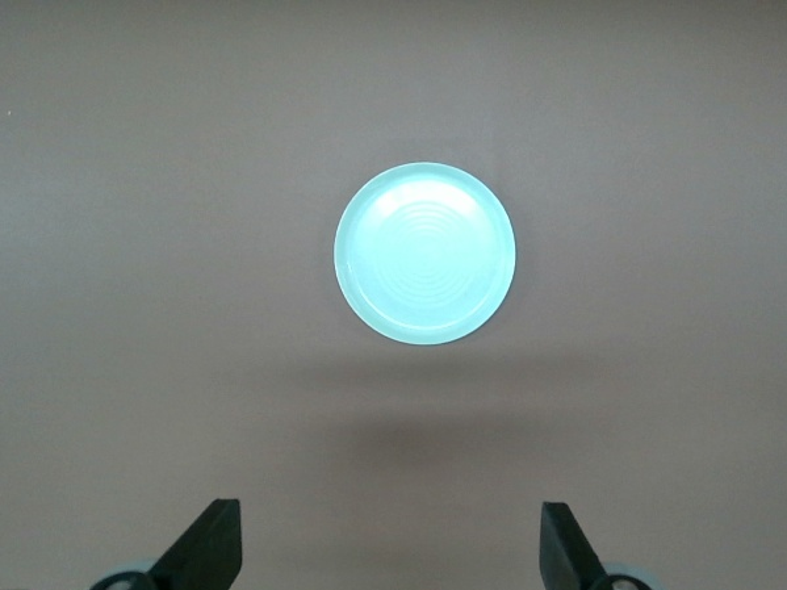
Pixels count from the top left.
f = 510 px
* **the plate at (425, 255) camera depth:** 53.2 cm
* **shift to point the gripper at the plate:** 1.0 cm right / 9.8 cm up
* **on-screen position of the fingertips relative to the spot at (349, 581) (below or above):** above
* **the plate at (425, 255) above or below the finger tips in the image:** above
